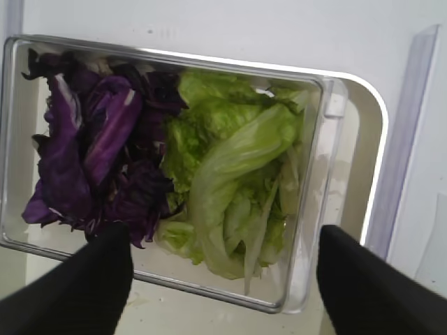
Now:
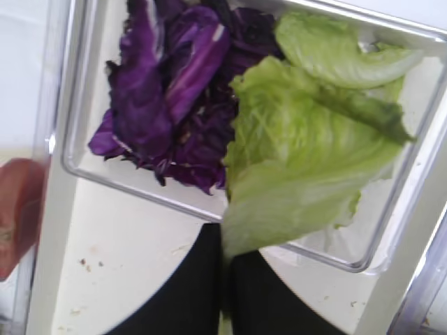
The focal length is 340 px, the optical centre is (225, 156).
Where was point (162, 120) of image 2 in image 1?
[81, 184]
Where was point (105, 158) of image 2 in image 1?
[42, 225]
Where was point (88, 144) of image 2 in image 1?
[22, 214]
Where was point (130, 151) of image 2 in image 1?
[61, 215]
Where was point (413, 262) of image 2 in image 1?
hidden
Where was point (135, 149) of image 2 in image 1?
[64, 213]
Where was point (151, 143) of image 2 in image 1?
[75, 206]
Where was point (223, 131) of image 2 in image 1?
[144, 185]
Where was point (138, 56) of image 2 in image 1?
[60, 127]
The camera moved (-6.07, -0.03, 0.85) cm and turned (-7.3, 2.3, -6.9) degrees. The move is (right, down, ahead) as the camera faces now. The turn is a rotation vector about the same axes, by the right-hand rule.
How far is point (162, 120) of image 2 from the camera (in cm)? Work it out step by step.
Same point in image 1: (81, 184)
Lens distortion: small
Corrected for the turn = (81, 184) rotated by (7.3, -2.3, 6.9) degrees = (65, 122)
Shift in x = 65 - 162 = -97 px
Pixels from centre = 65 - 225 = -160 px
Depth = (focal length * move right - pixels from centre * move ahead) / shift = (340 * (-6.07) - (-160) * 0.85) / (-97) = (-2063.8 - (-136)) / (-97) = -1927.8 / (-97) = 19.9 cm
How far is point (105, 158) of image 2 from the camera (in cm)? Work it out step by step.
Same point in image 1: (42, 225)
Lens distortion: small
Corrected for the turn = (42, 225) rotated by (7.3, -2.3, 6.9) degrees = (22, 159)
Shift in x = 22 - 105 = -83 px
Pixels from centre = 22 - 225 = -203 px
Depth = (focal length * move right - pixels from centre * move ahead) / shift = (340 * (-6.07) - (-203) * 0.85) / (-83) = (-2063.8 - (-172.55)) / (-83) = -1891.25 / (-83) = 22.8 cm
